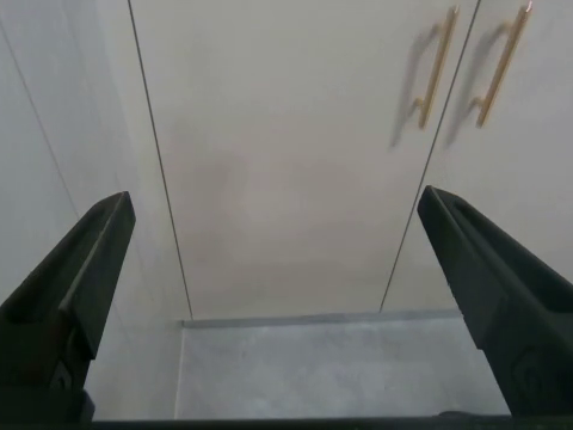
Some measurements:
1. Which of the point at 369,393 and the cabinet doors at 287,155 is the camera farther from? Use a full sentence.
Comparing how far the point at 369,393 and the cabinet doors at 287,155 are from the camera, the farther is the point at 369,393.
